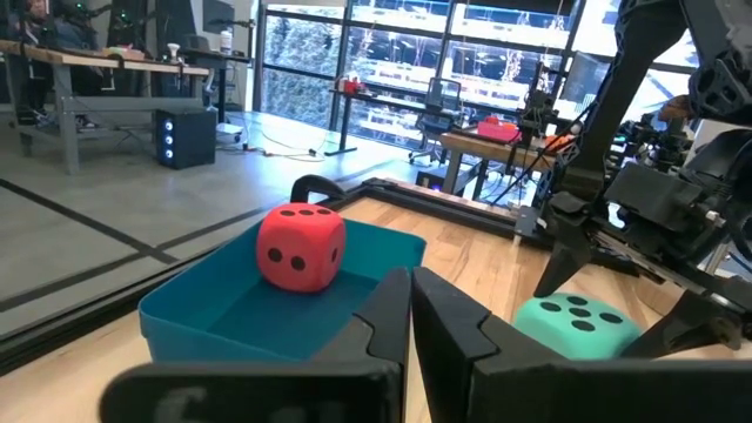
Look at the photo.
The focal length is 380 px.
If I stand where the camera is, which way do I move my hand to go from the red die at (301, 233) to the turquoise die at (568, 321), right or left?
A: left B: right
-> B
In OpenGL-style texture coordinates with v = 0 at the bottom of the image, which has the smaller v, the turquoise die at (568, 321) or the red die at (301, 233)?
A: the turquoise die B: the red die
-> A
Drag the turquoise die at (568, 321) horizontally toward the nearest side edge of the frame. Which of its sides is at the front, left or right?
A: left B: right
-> B
